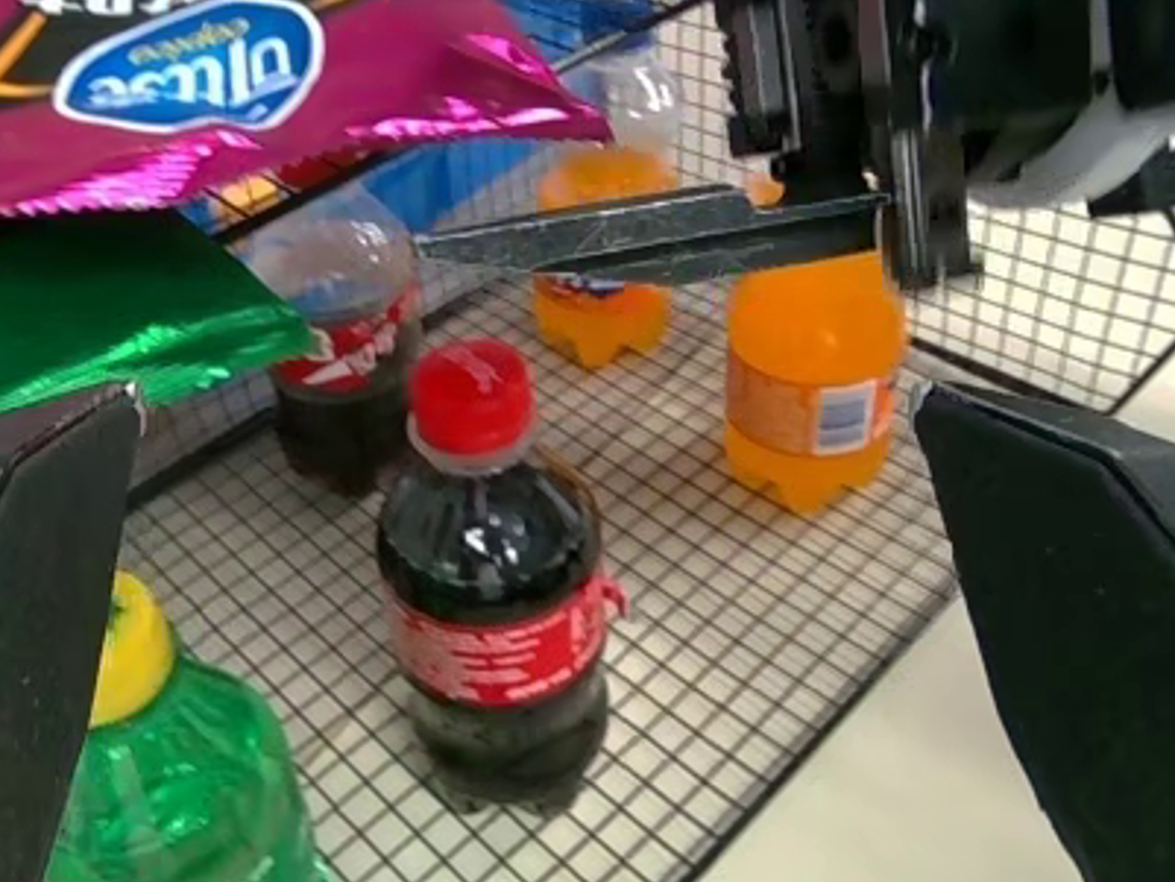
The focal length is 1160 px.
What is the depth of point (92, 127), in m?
0.196
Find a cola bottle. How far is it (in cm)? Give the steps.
Pixel: (499, 587)
Edge pixels: (391, 597), (599, 560)
Size in the image = √((599 - 391)² + (597 - 560)²) = 211 px
True size ≈ 5.6 cm
Distance from the camera = focal length · true size / size in the image = 1160 · 5.6 / 211 = 30.8 cm
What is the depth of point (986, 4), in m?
0.160
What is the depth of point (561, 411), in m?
0.504
